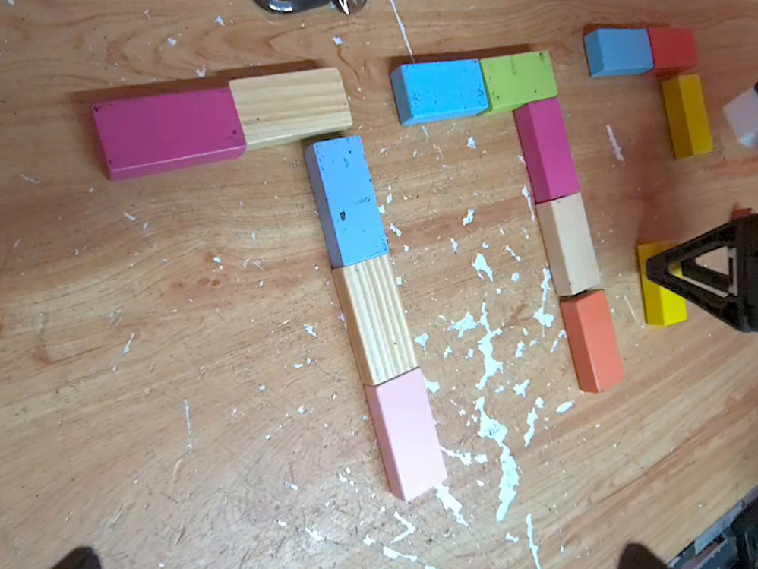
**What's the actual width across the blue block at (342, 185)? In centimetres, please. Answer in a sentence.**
The width across the blue block at (342, 185) works out to 3.2 cm.

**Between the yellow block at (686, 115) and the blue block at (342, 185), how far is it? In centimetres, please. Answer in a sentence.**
The blue block at (342, 185) and the yellow block at (686, 115) are 31.3 cm apart.

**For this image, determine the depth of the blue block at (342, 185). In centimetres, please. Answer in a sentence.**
The distance between the lens and the blue block at (342, 185) is 26.1 cm.

